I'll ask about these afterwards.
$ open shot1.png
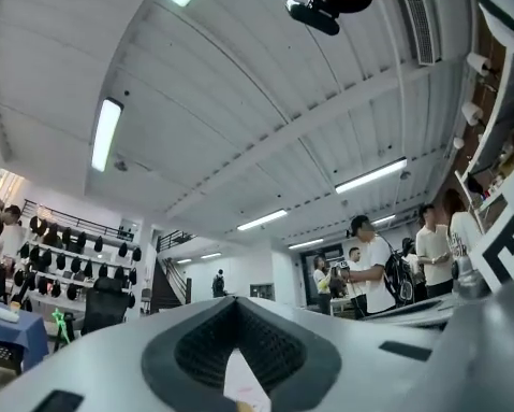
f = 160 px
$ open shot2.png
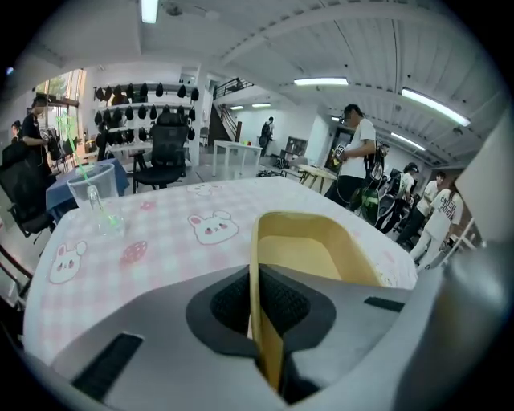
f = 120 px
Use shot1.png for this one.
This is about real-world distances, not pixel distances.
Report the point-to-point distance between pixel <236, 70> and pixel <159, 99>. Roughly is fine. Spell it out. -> ninety centimetres
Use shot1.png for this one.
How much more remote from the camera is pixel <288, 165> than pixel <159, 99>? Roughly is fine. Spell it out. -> one hundred twenty-three centimetres
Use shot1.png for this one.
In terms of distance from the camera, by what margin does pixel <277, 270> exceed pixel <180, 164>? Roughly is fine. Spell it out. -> two hundred eighty-three centimetres
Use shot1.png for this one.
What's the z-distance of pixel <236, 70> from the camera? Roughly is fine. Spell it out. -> one hundred thirty-seven centimetres
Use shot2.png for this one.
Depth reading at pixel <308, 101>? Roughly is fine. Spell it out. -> three hundred sixty-two centimetres
